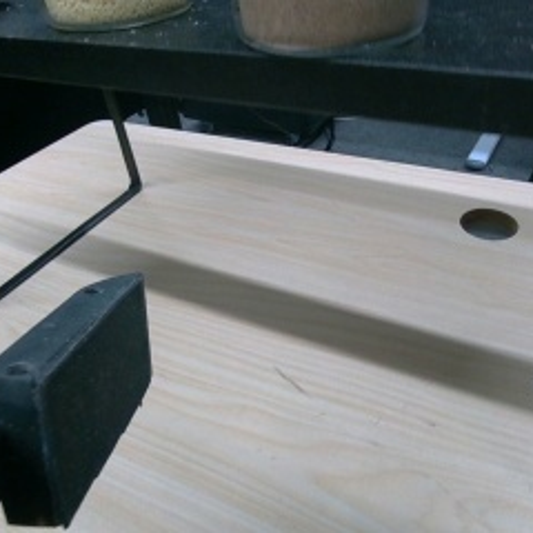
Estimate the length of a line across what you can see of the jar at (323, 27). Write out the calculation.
Actual span: about 5.3 cm
Edge pixels: (238, 27), (420, 27)
Span in the image = 420 - 238 = 182 px
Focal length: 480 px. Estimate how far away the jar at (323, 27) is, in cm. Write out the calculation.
Distance from the camera = focal length * actual span / span in the image = 480 * 5.3 / 182 = 14.0 cm
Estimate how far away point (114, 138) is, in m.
0.63
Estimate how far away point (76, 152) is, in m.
0.61
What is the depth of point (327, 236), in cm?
43.4
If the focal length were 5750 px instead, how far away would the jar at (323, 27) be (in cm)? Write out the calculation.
Distance from the camera = focal length * actual span / span in the image = 5750 * 5.3 / 182 = 167.4 cm
